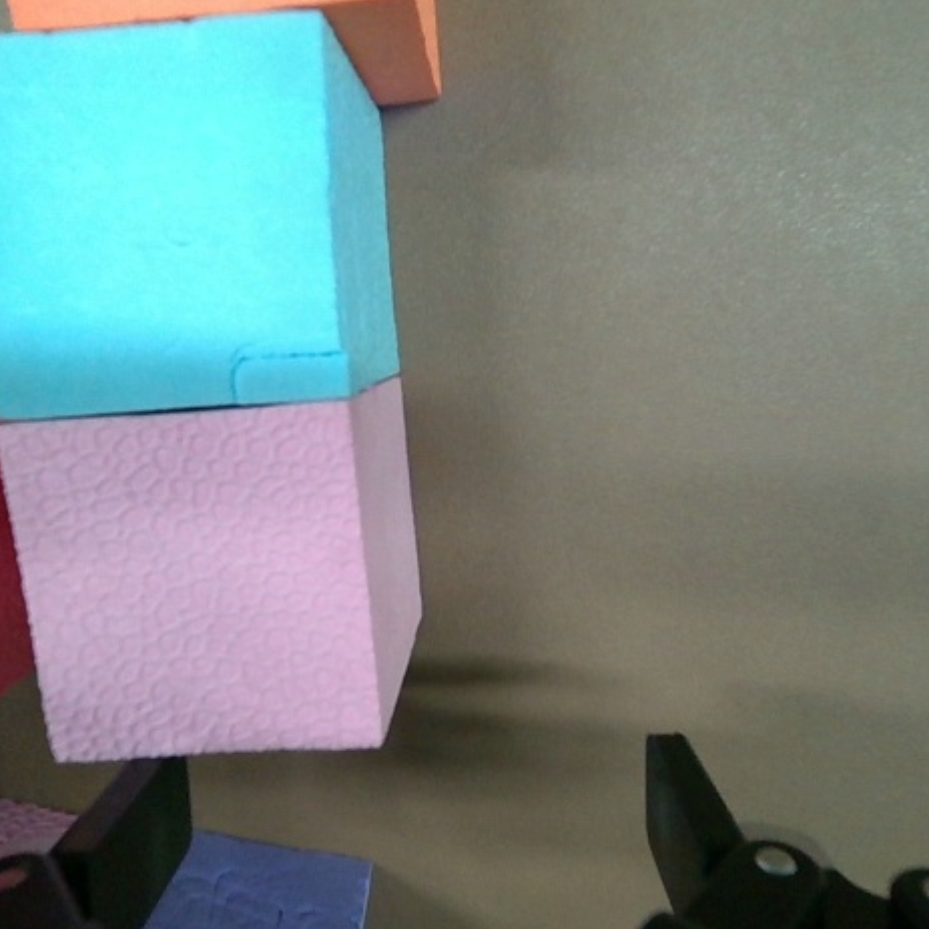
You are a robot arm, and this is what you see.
Which way should a wrist camera swing, right or left, to re-center its view from the light blue block at pixel (173, 181) to the orange block at pixel (382, 21)?
1: right
2: left
1
Which way, right or left in the camera view, would the light blue block at pixel (173, 181) need to slide to close the horizontal gap with the orange block at pixel (382, 21)?
1: right
2: left
1
